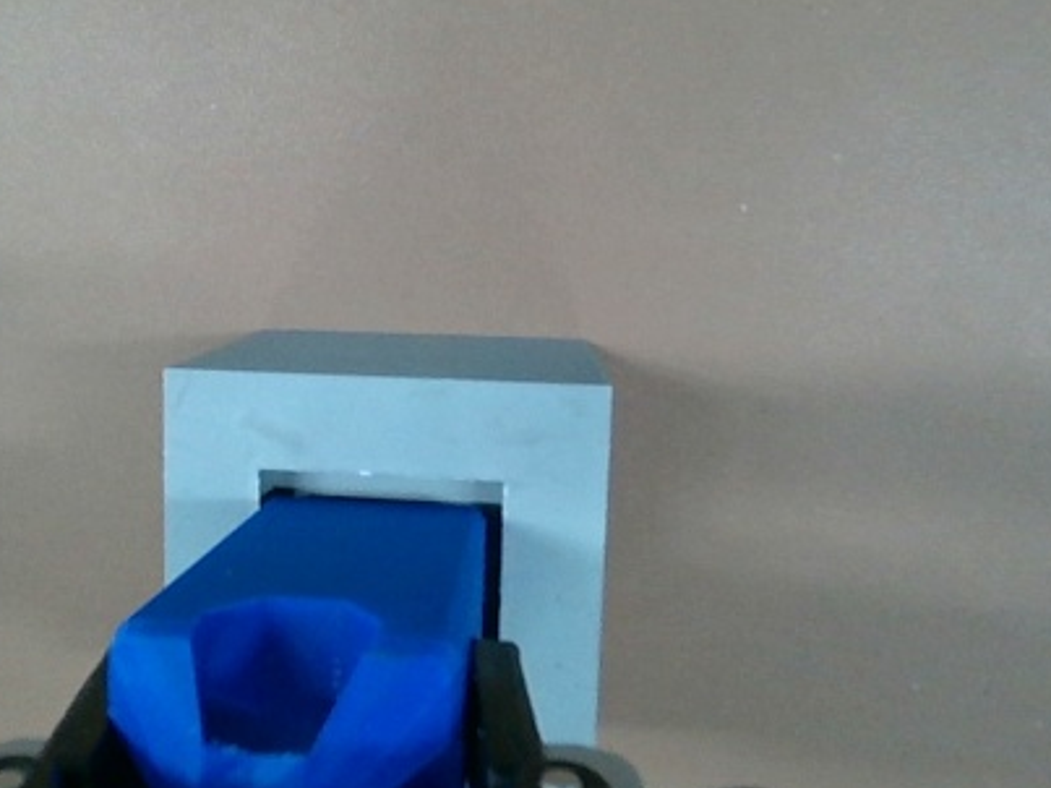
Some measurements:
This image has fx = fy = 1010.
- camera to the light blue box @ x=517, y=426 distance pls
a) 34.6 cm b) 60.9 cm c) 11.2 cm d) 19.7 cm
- d
